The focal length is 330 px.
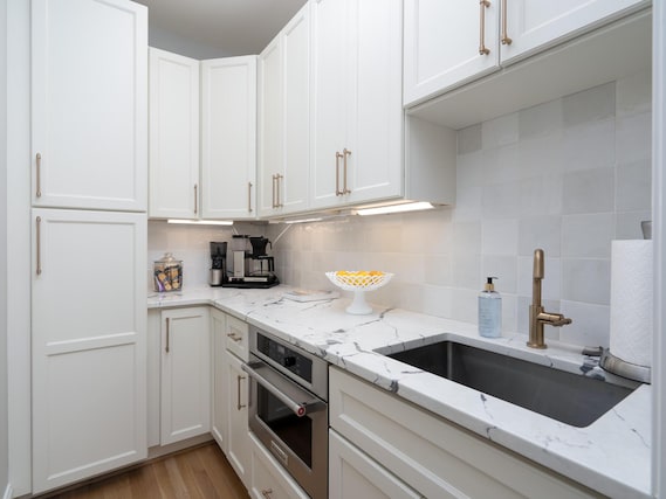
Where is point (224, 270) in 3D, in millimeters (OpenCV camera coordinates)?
(-820, 159, 2495)

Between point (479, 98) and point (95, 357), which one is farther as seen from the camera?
point (95, 357)

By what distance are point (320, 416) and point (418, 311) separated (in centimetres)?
70

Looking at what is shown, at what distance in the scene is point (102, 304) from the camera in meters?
1.64

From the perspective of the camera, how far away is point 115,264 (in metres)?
1.67

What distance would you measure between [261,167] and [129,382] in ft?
4.66

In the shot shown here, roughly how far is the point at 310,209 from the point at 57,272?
1222 millimetres

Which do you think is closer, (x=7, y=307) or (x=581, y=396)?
(x=581, y=396)

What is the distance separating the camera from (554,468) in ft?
1.72

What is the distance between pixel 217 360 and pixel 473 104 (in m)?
1.75

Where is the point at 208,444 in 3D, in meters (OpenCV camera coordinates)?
(-0.76, 1.20, 2.04)

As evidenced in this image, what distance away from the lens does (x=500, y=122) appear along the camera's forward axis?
4.11 ft

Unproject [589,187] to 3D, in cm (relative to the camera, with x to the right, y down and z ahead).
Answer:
(78, -19, 103)

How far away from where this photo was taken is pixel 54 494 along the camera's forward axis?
1.61 m

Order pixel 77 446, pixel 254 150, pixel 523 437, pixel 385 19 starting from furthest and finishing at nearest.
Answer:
pixel 254 150
pixel 77 446
pixel 385 19
pixel 523 437

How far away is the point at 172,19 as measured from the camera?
224 centimetres

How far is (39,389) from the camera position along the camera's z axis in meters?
1.49

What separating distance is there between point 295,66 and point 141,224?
1.17 m

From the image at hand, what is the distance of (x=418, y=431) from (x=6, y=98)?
6.68ft

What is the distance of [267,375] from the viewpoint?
4.40 feet

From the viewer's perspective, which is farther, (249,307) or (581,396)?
(249,307)

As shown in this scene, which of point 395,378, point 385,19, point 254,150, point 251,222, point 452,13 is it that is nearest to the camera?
point 395,378

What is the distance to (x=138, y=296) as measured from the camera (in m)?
1.72
